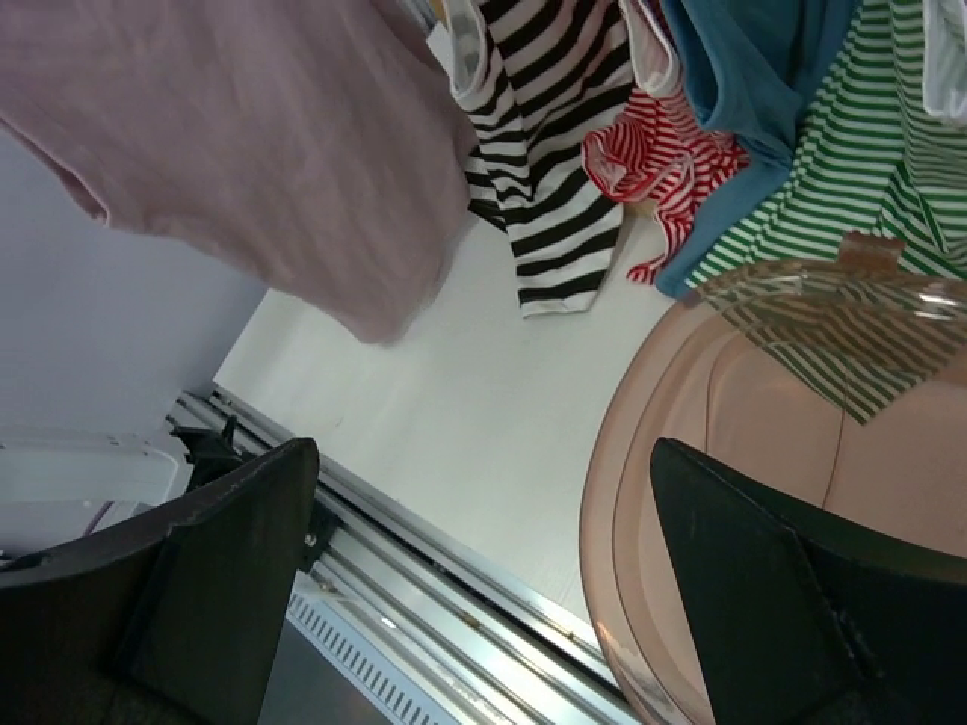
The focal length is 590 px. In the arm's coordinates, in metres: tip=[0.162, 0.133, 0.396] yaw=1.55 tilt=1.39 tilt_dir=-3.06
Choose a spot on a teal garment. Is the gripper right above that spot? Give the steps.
Teal garment: at (757, 56)
Spot straight below the gripper: (722, 603)
Error right in the image ≈ 0.111 m
Error up in the image ≈ 0.314 m
Image right, in the arm's axes = (cos(yaw), sin(yaw)) = (cos(1.55), sin(1.55)) = (0.021, 1.000)
Image up, in the arm's axes = (-sin(yaw), cos(yaw)) = (-1.000, 0.021)
Move = error right × image right + error up × image up = 0.111 × (0.021, 1.000) + 0.314 × (-1.000, 0.021) = (-0.312, 0.118) m
Target = tip + move = (0.162, 0.133) + (-0.312, 0.118) = (-0.150, 0.251) m
Distance to move = √((-0.312)² + 0.118²) = 0.334 m
Lined up (within 0.02 m)? 0.334 ≥ 0.02, so no
